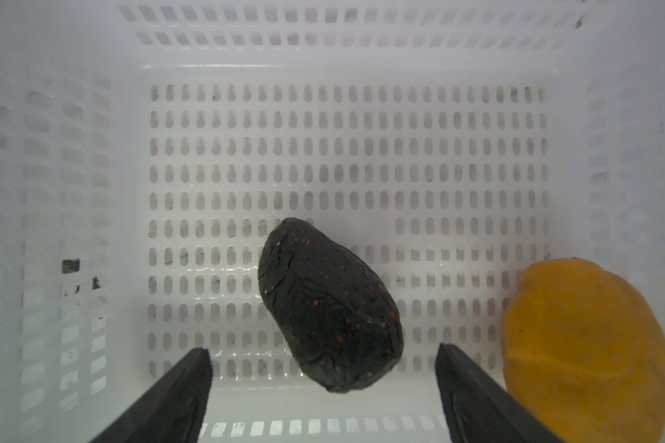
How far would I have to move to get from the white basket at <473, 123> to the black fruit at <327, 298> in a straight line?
15 cm
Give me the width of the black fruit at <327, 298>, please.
5 cm
